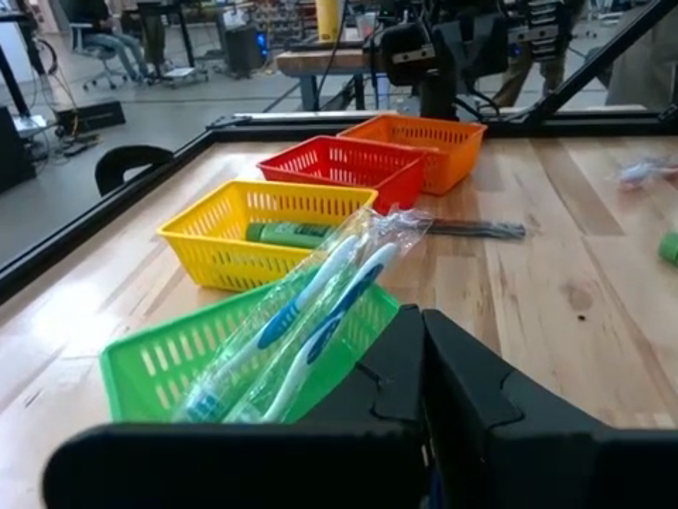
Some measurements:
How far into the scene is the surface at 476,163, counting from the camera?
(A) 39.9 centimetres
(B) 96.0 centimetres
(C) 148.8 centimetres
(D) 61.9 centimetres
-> (D) 61.9 centimetres
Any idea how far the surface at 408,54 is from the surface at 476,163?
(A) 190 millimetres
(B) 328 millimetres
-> (A) 190 millimetres
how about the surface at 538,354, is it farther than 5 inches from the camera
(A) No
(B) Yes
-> (B) Yes
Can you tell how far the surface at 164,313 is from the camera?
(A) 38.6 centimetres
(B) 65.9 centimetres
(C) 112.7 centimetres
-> (A) 38.6 centimetres
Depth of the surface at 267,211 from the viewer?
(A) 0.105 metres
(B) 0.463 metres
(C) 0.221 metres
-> (B) 0.463 metres
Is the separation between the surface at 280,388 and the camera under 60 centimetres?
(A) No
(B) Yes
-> (B) Yes
